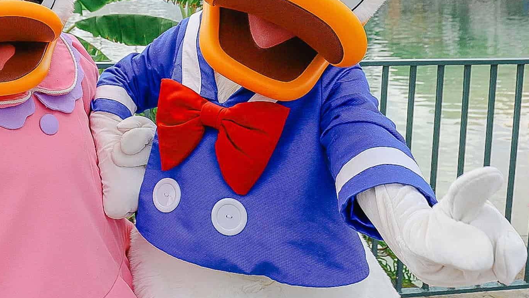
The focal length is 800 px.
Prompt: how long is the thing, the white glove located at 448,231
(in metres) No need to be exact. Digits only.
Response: 0.3

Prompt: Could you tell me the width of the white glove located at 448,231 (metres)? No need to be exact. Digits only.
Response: 0.2

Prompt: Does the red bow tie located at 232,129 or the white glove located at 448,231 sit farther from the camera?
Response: red bow tie

